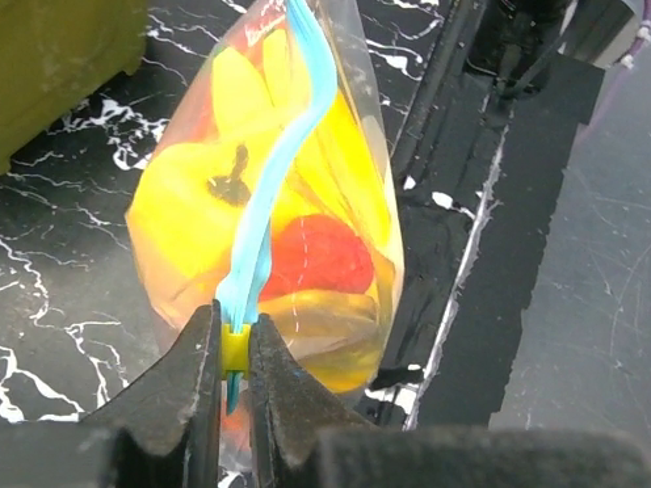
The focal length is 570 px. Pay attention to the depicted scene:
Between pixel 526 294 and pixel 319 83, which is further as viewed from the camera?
pixel 526 294

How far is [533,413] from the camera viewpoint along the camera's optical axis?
1.373 feet

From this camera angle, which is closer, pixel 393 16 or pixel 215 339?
pixel 215 339

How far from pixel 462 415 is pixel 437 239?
0.435 feet

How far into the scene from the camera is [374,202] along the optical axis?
0.241 meters

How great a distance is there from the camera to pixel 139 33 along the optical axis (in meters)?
0.457

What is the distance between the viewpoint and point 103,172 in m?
0.450

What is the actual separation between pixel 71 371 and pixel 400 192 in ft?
0.950

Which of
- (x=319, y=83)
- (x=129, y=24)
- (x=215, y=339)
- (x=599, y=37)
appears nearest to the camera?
(x=215, y=339)

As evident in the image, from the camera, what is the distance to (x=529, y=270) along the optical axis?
0.457m

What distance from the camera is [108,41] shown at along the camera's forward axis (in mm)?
421

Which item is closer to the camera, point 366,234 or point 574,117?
point 366,234

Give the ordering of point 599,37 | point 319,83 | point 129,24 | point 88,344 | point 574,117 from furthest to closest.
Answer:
1. point 599,37
2. point 574,117
3. point 129,24
4. point 88,344
5. point 319,83

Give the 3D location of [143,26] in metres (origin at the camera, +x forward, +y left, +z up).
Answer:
(0.459, 0.152, 0.182)

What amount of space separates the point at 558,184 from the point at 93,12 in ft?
1.257

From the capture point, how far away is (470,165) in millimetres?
488

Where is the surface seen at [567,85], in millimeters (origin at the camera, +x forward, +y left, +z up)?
(526, -208, 138)

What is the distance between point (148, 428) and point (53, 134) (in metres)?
0.457

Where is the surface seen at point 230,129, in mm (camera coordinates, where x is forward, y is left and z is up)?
(244, 42, 50)

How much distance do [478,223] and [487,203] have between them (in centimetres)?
1.9

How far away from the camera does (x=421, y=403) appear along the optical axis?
411mm

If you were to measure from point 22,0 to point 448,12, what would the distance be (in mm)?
377

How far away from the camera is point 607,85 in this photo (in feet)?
1.745
